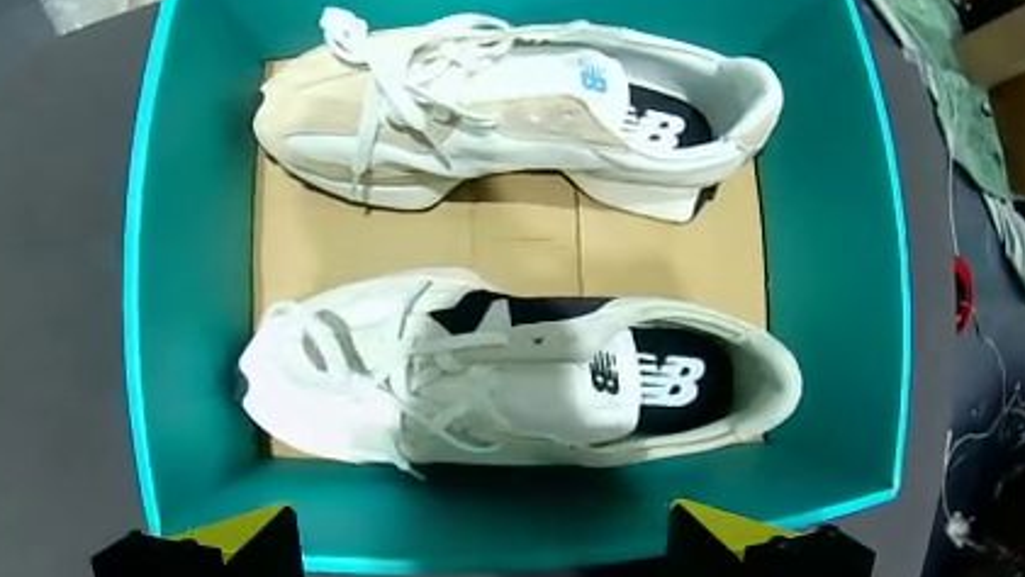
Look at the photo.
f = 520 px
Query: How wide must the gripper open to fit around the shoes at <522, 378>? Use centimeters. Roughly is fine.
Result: 8
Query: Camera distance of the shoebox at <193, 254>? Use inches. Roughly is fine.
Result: 9
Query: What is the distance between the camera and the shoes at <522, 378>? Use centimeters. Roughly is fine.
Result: 23
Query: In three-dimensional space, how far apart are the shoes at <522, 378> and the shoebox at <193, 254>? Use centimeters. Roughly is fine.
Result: 17
